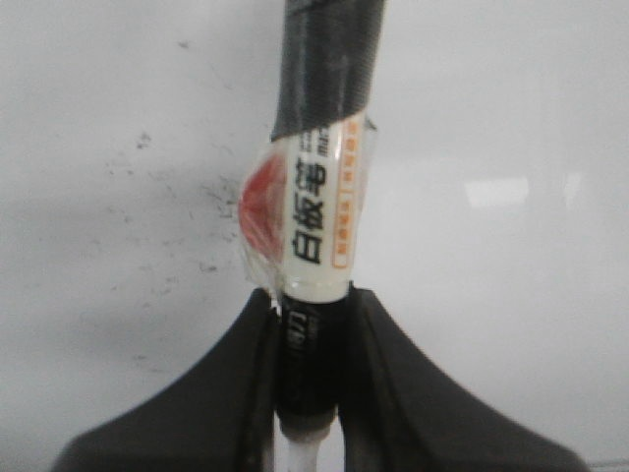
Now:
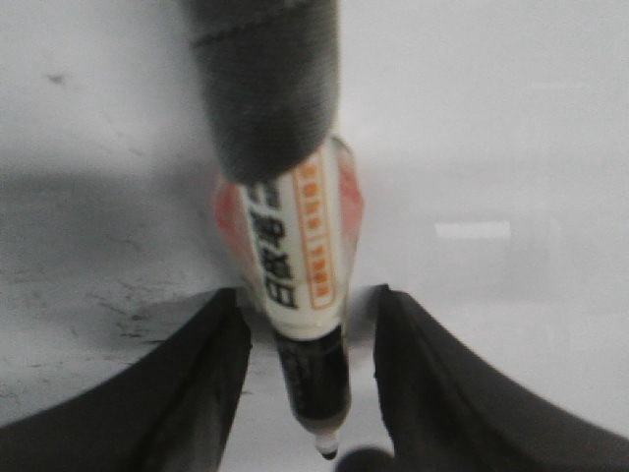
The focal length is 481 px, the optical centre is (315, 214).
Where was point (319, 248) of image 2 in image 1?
moved
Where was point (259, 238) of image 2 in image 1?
moved
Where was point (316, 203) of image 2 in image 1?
moved
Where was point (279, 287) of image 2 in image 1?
moved
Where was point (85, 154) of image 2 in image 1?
[199, 90]
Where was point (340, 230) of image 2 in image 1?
moved
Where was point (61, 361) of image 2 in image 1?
[181, 239]
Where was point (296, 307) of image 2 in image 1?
moved
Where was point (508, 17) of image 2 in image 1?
out of view
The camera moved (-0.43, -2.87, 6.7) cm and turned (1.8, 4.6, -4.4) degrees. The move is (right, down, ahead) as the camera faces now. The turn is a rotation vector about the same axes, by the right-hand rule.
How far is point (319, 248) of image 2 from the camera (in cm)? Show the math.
In image 1: it moved, so can't triangulate
Estimated depth ≈ 8.7 cm
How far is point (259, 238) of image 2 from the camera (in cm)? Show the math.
In image 1: it moved, so can't triangulate
Estimated depth ≈ 8.6 cm
